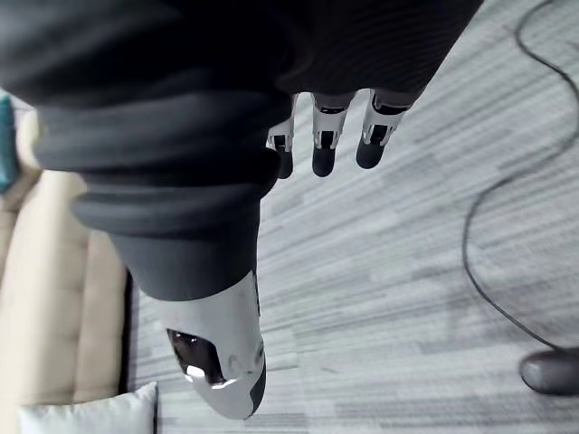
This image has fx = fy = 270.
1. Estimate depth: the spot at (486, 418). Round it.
46 centimetres.
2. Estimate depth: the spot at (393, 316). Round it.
59 centimetres.
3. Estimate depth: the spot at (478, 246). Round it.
53 centimetres.
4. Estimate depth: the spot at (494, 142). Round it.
56 centimetres.
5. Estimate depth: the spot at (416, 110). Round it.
67 centimetres.
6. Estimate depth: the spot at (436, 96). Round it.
65 centimetres.
